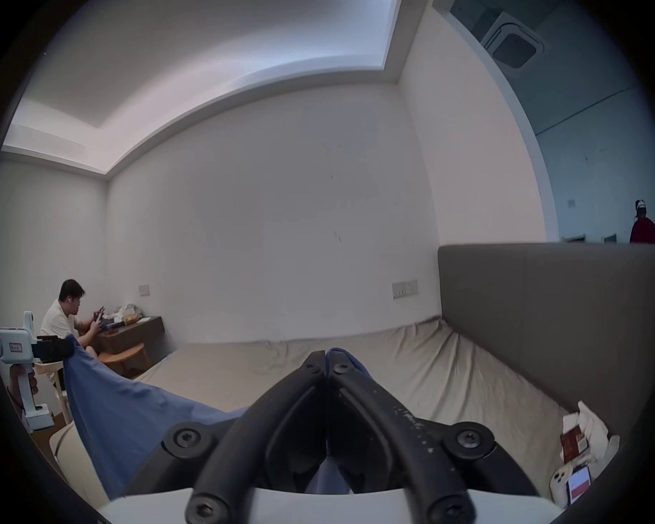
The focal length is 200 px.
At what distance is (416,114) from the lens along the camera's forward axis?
3.677 ft

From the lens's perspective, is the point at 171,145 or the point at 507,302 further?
the point at 171,145

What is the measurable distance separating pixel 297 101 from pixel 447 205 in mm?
1321

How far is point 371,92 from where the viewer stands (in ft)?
3.955

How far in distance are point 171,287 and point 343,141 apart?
1735 millimetres

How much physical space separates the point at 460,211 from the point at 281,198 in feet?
3.590

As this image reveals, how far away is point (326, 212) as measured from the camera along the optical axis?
49.90 inches

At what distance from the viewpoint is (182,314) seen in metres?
1.354

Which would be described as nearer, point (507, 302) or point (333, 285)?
point (507, 302)

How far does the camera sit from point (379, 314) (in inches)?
50.41

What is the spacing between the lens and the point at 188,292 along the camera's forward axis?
4.394 feet

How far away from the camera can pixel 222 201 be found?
1.292 meters

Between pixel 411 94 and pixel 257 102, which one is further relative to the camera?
pixel 257 102

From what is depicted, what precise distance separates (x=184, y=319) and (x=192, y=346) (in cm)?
23.1

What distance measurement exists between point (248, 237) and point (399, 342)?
3.785ft

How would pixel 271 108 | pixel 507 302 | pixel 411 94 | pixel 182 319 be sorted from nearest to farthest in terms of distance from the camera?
pixel 507 302
pixel 411 94
pixel 271 108
pixel 182 319

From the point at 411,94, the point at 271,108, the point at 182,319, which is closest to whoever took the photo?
the point at 411,94

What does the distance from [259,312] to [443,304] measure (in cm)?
123.4

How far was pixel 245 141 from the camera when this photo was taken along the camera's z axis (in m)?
1.266

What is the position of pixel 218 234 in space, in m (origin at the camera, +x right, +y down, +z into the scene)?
(-0.769, -0.198, 1.304)

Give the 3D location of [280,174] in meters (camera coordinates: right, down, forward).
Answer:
(-0.319, -0.585, 1.268)

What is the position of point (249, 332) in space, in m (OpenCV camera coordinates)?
(-0.557, 0.498, 1.328)

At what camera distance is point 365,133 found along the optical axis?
4.027 ft
